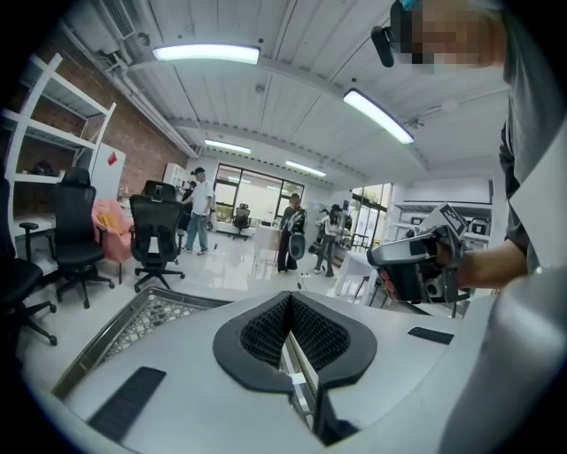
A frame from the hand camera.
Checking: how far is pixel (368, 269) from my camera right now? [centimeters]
Estimated at 197.2 cm.
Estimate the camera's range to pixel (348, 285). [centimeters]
234.2 cm.
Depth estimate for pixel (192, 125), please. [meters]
2.340 m, roughly.
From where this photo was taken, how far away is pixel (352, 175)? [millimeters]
It's roughly 3614 mm from the lens.
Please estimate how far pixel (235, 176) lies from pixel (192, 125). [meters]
That's roughly 2.236 m.
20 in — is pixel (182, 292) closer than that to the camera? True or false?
false
